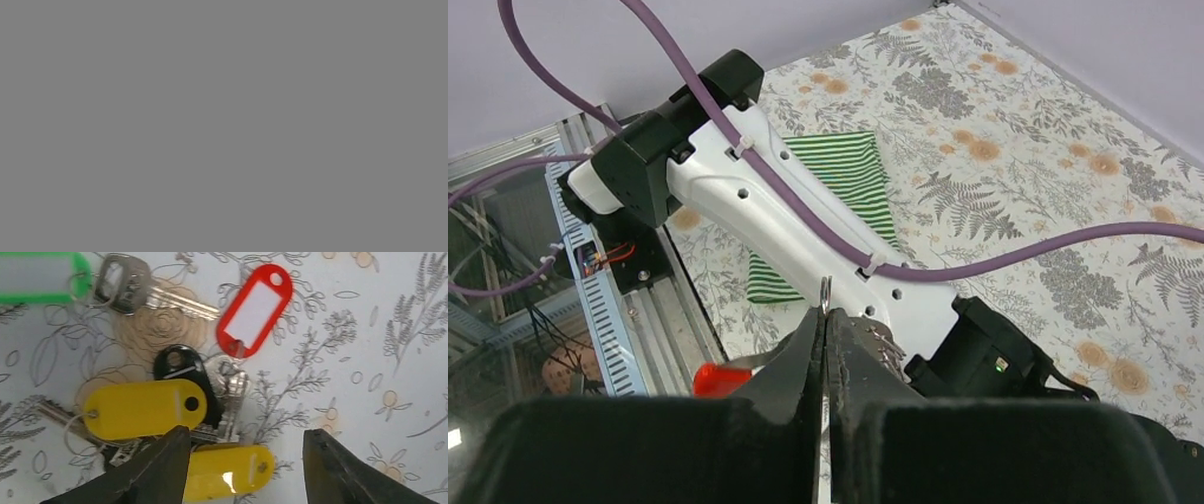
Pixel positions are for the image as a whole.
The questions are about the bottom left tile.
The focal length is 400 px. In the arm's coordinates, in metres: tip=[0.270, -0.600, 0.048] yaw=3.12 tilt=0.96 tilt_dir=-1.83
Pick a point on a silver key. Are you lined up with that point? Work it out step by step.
Silver key: pixel (126, 285)
Where the gripper would land if lowered vertically: (226, 432)
Offset right in the picture: about -0.043 m
Offset up in the picture: about 0.062 m
Picture right, in the arm's axes = (cos(yaw), sin(yaw)) = (cos(3.12), sin(3.12)) = (-1.000, 0.022)
Picture up, in the arm's axes = (-sin(yaw), cos(yaw)) = (-0.022, -1.000)
Move = offset right * picture right + offset up * picture up = -0.043 * (-1.000, 0.022) + 0.062 * (-0.022, -1.000) = (0.042, -0.063) m
New position = tip + move = (0.270, -0.600) + (0.042, -0.063) = (0.312, -0.663) m
Length of the move = sqrt(0.042^2 + (-0.063)^2) = 0.076 m
Lined up (within 0.02 m)? 0.076 >= 0.02, so no
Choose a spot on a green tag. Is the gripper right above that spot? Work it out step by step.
Green tag: pixel (20, 274)
Where the gripper would land if lowered vertically: (226, 432)
Offset right in the picture: about -0.083 m
Offset up in the picture: about 0.062 m
Picture right, in the arm's axes = (cos(yaw), sin(yaw)) = (cos(3.12), sin(3.12)) = (-1.000, 0.022)
Picture up, in the arm's axes = (-sin(yaw), cos(yaw)) = (-0.022, -1.000)
Move = offset right * picture right + offset up * picture up = -0.083 * (-1.000, 0.022) + 0.062 * (-0.022, -1.000) = (0.082, -0.064) m
New position = tip + move = (0.270, -0.600) + (0.082, -0.064) = (0.352, -0.664) m
Length of the move = sqrt(0.082^2 + (-0.064)^2) = 0.104 m
Lined up (within 0.02 m)? 0.104 >= 0.02, so no
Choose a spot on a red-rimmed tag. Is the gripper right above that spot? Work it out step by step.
Red-rimmed tag: pixel (256, 310)
Where the gripper would land if lowered vertically: (226, 432)
Offset right in the picture: about 0.014 m
Offset up in the picture: about 0.055 m
Picture right, in the arm's axes = (cos(yaw), sin(yaw)) = (cos(3.12), sin(3.12)) = (-1.000, 0.022)
Picture up, in the arm's axes = (-sin(yaw), cos(yaw)) = (-0.022, -1.000)
Move = offset right * picture right + offset up * picture up = 0.014 * (-1.000, 0.022) + 0.055 * (-0.022, -1.000) = (-0.015, -0.055) m
New position = tip + move = (0.270, -0.600) + (-0.015, -0.055) = (0.255, -0.655) m
Length of the move = sqrt((-0.015)^2 + (-0.055)^2) = 0.057 m
Lined up (within 0.02 m)? 0.057 >= 0.02, so no
